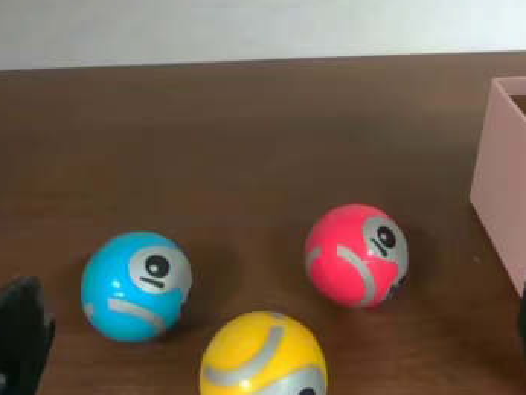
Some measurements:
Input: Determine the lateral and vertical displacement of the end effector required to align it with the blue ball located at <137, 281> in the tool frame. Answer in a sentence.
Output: To line the gripper up with the blue ball located at <137, 281> in its own frame, it should move 77mm to the left and 110mm down.
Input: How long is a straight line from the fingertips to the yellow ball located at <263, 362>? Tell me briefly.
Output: 132mm in a straight line.
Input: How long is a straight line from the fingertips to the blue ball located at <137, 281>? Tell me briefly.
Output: 179mm in a straight line.
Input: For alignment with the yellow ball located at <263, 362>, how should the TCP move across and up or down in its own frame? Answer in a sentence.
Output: The gripper should go 11mm to the left and 110mm down.
